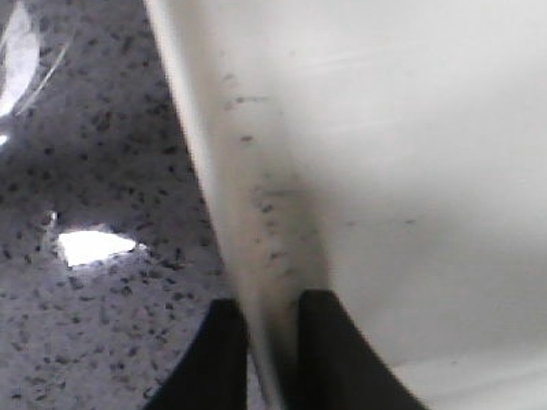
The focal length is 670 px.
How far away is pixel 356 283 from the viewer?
13.3 cm

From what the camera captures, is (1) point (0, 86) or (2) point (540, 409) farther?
(1) point (0, 86)

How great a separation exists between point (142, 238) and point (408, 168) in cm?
6.1

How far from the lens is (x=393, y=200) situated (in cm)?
13.2

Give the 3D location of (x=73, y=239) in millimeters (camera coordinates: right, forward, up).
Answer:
(-45, 152, -8)

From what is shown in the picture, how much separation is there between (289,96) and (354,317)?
4.5 cm

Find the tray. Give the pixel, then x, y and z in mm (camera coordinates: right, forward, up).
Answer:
[461, 145], at (37, 132, 12)

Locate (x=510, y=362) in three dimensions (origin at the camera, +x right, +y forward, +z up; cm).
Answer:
(4.1, 11.8, -2.7)

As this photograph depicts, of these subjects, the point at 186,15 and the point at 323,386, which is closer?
the point at 323,386

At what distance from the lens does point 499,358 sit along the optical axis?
0.422 ft

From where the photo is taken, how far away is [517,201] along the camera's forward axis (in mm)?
135

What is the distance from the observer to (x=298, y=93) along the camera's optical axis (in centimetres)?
12.8

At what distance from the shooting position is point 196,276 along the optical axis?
0.155 m

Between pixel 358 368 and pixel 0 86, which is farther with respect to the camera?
pixel 0 86

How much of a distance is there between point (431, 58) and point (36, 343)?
109mm

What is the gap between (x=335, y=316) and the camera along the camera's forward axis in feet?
0.344

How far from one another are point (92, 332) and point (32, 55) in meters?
0.064

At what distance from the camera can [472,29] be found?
129 mm
